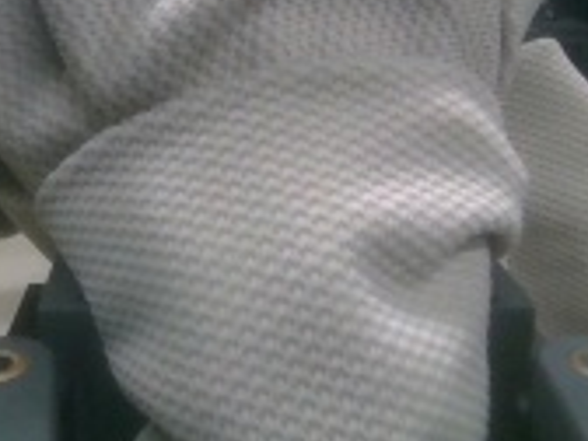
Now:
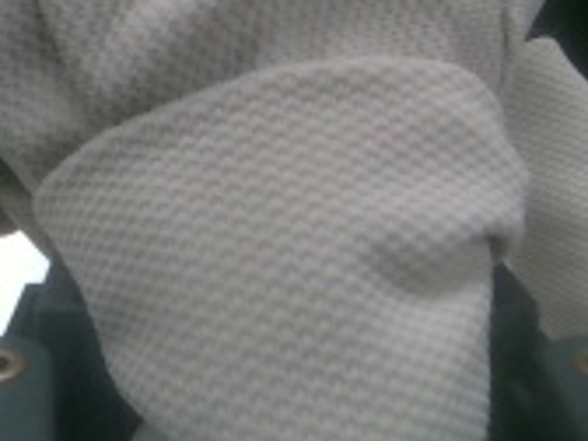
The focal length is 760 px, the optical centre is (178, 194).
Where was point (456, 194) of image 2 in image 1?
moved
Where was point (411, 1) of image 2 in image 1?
moved
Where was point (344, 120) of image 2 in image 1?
moved
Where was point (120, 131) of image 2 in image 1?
moved
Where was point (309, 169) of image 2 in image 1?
moved
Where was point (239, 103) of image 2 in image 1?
moved
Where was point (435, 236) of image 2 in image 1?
moved
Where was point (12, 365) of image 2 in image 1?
on the gripper
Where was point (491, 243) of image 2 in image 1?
on the gripper
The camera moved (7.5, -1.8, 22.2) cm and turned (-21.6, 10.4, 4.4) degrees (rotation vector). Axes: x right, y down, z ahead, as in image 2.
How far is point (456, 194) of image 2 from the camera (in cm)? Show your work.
Match in image 1: it moved, so can't triangulate
Depth by eye ≈ 7.1 cm
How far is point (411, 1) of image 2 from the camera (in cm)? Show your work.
Match in image 1: it moved, so can't triangulate
Depth by eye ≈ 7.5 cm
